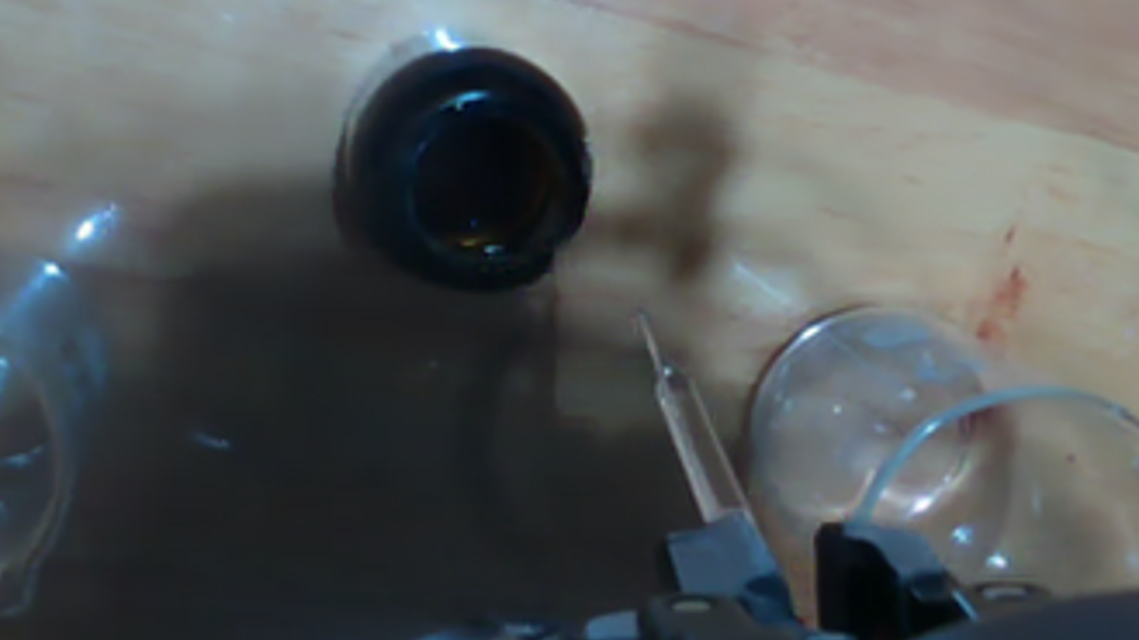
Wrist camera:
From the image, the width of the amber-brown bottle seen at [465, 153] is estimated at 5.6 centimetres.
